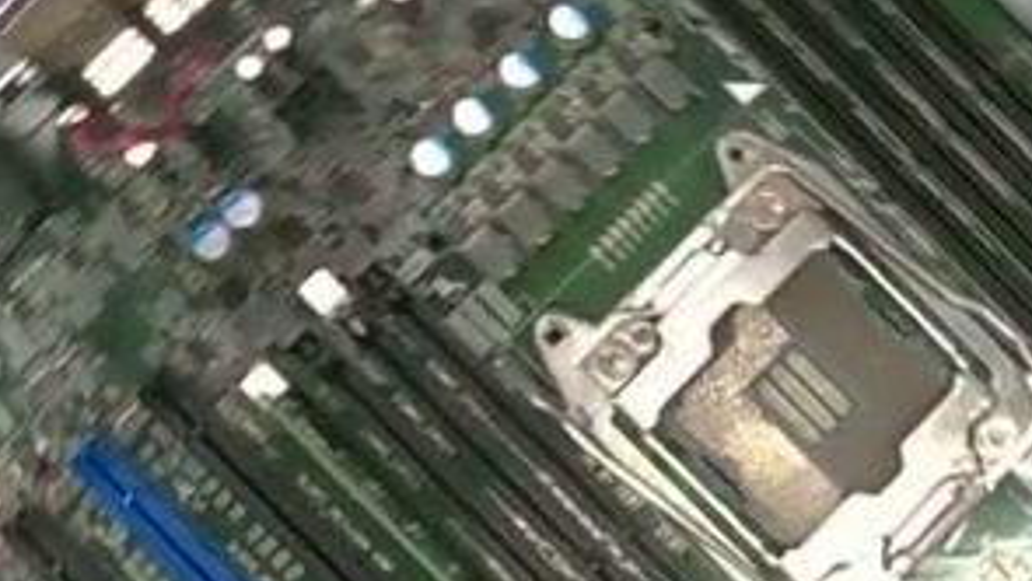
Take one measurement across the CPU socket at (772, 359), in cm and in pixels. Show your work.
Real span ~ 8.4 cm
Edge pixels: (665, 261), (953, 527)
Span in the image = sqrt((953 - 665)**2 + (527 - 261)**2) = 392 px
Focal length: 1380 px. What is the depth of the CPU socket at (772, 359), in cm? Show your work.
Distance = focal length * real span / span in the image = 1380 * 8.4 / 392 = 29.6 cm
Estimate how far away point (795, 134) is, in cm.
30.3
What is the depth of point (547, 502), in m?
0.297
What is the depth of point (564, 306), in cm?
30.0
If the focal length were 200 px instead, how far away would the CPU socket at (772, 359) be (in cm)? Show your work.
Distance = focal length * real span / span in the image = 200 * 8.4 / 392 = 4.3 cm
